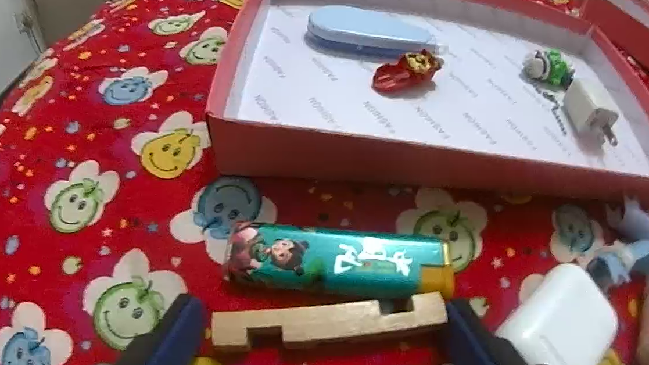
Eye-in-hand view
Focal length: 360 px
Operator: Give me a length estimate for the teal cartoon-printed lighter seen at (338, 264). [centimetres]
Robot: 8 centimetres
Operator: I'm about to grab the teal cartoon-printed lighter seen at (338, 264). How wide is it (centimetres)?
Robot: 2 centimetres
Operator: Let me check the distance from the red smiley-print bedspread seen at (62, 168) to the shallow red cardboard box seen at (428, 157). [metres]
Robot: 0.17 metres
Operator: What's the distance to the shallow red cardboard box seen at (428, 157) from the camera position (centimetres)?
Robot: 12 centimetres
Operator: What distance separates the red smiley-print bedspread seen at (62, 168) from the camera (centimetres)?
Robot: 14 centimetres
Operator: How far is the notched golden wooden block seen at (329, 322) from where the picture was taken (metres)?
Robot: 0.11 metres
